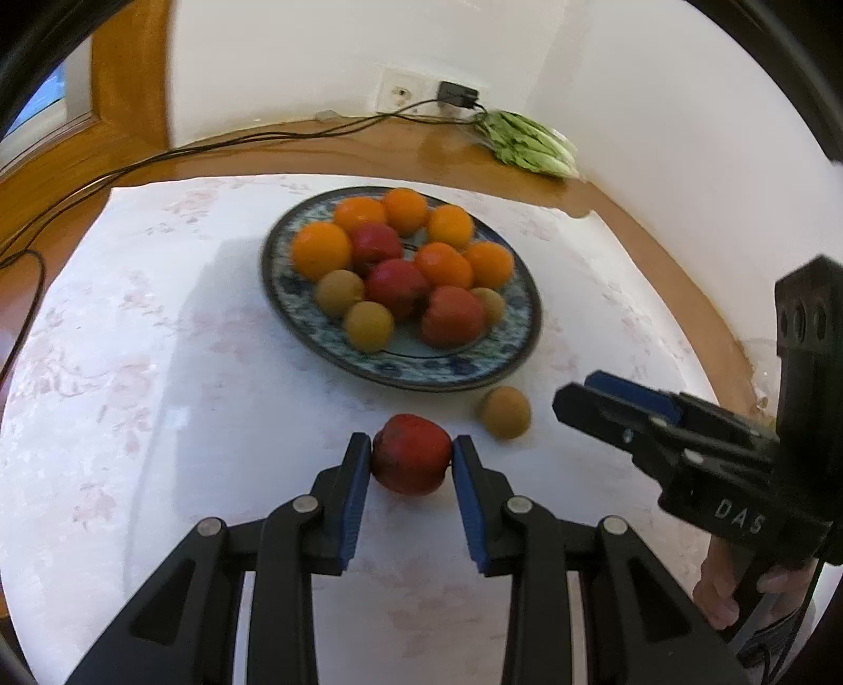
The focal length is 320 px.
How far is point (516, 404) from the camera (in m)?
0.15
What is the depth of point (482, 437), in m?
0.16
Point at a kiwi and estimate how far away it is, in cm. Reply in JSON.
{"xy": [505, 408], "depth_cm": 14.7}
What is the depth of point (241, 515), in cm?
10.9
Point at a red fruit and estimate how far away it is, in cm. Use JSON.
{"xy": [411, 450], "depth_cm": 10.9}
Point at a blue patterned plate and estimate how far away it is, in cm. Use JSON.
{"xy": [408, 364], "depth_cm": 16.1}
